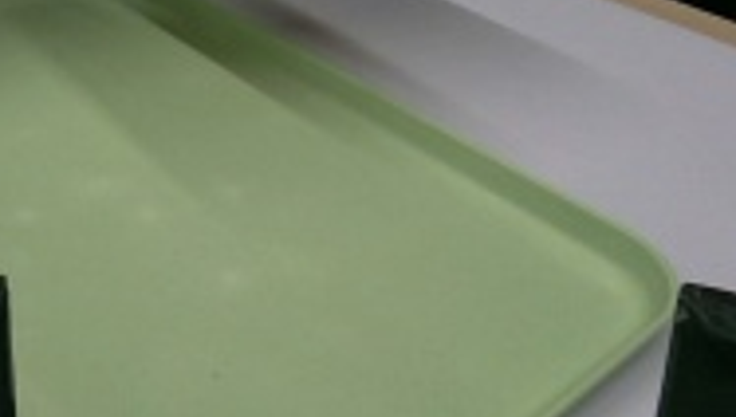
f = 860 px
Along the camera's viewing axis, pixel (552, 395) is 26.0 centimetres out.
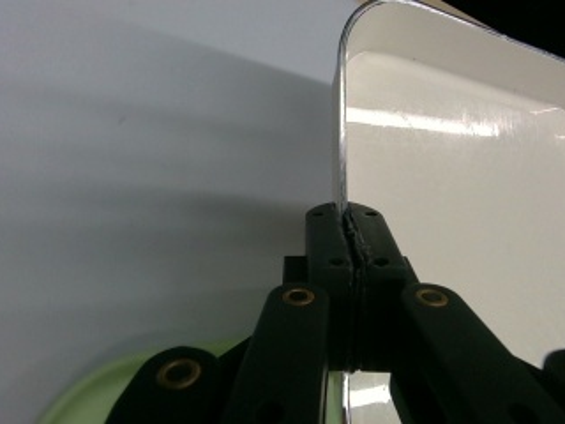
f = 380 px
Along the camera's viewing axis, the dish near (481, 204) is 14.7 centimetres out.
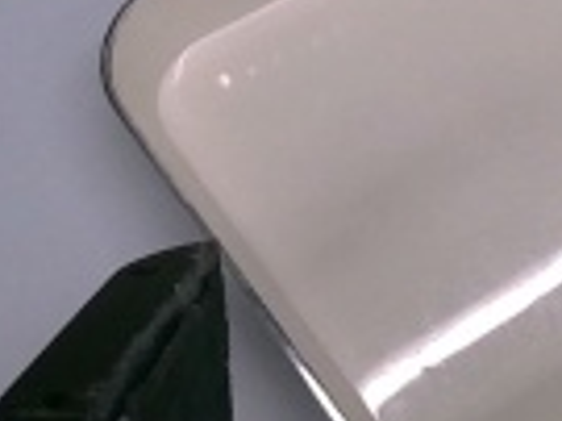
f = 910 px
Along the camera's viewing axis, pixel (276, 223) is 21.4 centimetres out.
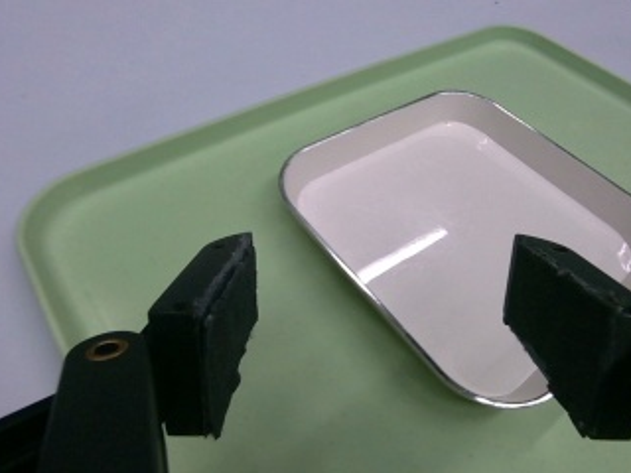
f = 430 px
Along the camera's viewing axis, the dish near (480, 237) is 21.6 centimetres out.
